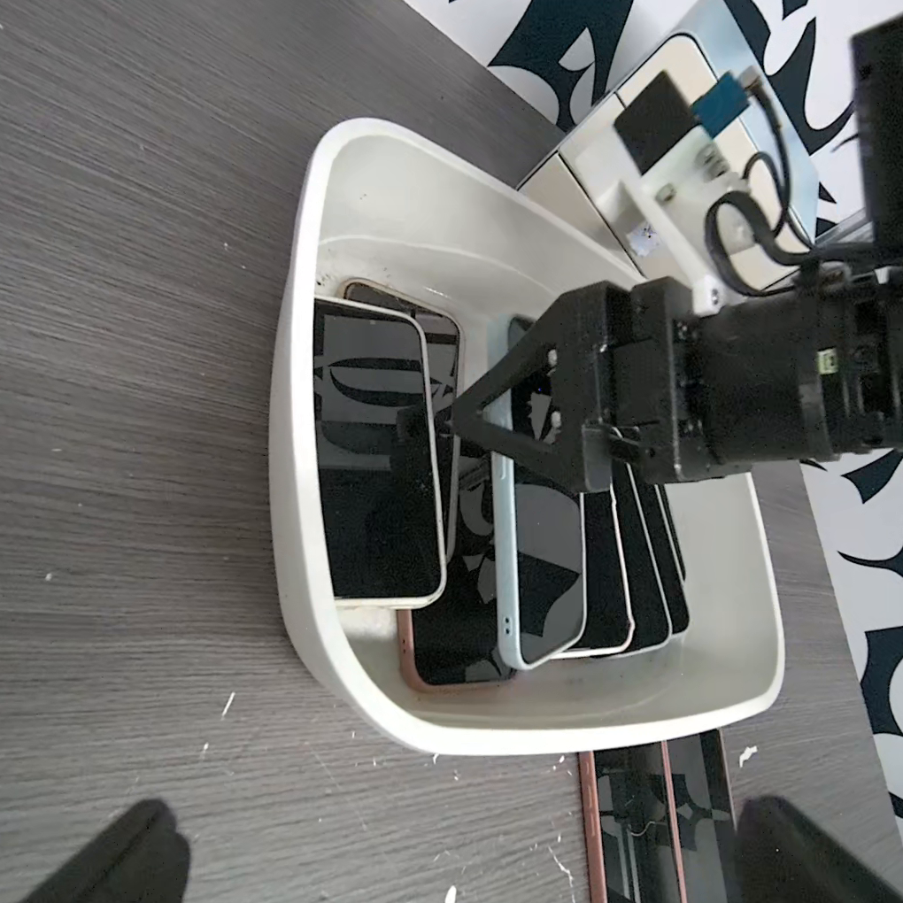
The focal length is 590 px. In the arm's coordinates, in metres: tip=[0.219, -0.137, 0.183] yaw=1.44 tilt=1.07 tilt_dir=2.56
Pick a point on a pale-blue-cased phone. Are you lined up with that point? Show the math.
Pale-blue-cased phone: at (544, 559)
Where the gripper would land, going straight down: (158, 815)
Offset right in the picture ≈ 0.156 m
Offset up in the picture ≈ 0.112 m
Picture right, in the arm's axes = (cos(yaw), sin(yaw)) = (cos(1.44), sin(1.44)) = (0.130, 0.991)
Picture up, in the arm's axes = (-sin(yaw), cos(yaw)) = (-0.991, 0.130)
Move = offset right × picture right + offset up × picture up = 0.156 × (0.130, 0.991) + 0.112 × (-0.991, 0.130) = (-0.091, 0.169) m
Goal = tip + move = (0.219, -0.137) + (-0.091, 0.169) = (0.128, 0.032) m
Distance to move = √((-0.091)² + 0.169²) = 0.192 m
Lined up (within 0.02 m)? 0.192 ≥ 0.02, so no
